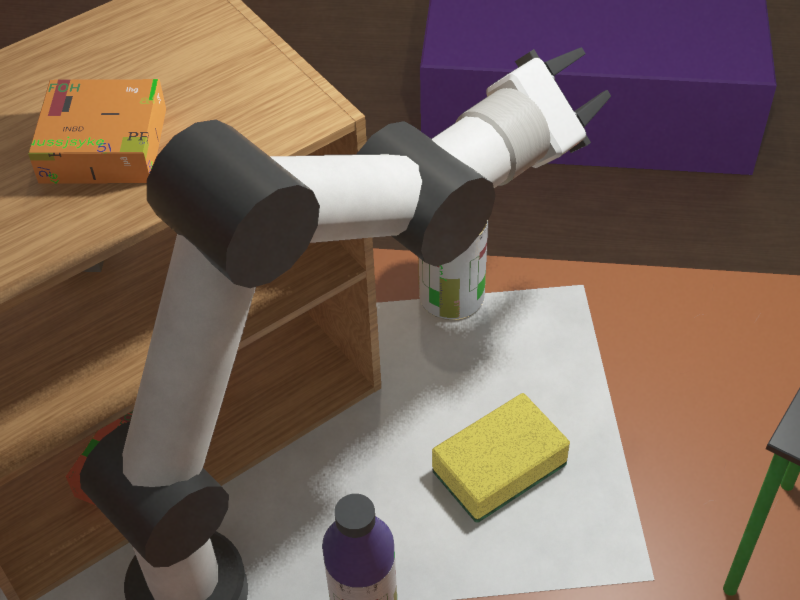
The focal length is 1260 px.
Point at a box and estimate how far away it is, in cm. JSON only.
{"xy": [98, 131], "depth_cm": 88.7}
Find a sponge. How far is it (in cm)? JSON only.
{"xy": [500, 457], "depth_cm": 110.8}
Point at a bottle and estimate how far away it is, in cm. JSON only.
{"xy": [359, 553], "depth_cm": 94.2}
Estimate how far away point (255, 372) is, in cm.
120.9
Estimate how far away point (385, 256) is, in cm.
131.0
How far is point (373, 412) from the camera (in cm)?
118.7
